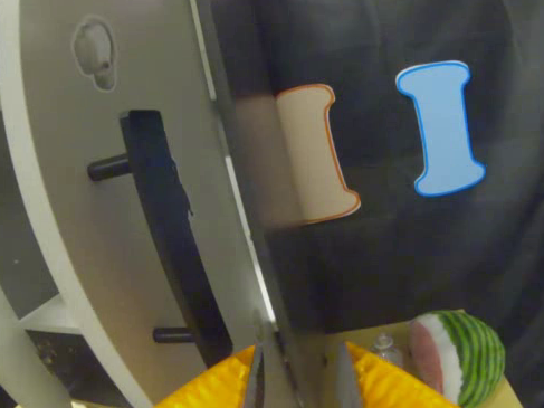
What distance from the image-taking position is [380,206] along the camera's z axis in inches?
24.25

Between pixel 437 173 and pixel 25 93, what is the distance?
1.973 feet

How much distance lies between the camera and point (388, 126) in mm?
573

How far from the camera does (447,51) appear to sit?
0.51m

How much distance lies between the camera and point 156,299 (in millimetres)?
170

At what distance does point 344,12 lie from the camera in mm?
525

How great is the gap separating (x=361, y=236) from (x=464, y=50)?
0.41 meters

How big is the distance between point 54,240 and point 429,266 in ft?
2.13

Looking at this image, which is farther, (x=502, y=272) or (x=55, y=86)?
(x=502, y=272)

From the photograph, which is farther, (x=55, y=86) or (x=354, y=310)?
(x=354, y=310)

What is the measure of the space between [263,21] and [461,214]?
50.9cm

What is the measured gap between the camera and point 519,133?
521mm

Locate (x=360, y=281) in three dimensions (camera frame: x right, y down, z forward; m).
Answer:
(0.167, 0.162, 0.666)

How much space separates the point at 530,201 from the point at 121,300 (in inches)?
26.76

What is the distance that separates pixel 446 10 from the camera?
19.06 inches

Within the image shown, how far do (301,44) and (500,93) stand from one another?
34.8cm

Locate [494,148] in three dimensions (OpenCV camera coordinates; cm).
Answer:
(37.8, -11.6, 54.2)

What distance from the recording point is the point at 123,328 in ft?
0.45

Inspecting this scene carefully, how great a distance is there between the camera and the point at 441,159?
57.0cm

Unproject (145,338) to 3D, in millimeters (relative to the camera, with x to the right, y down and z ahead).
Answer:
(-58, 68, 150)

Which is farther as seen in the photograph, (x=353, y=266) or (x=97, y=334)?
(x=353, y=266)
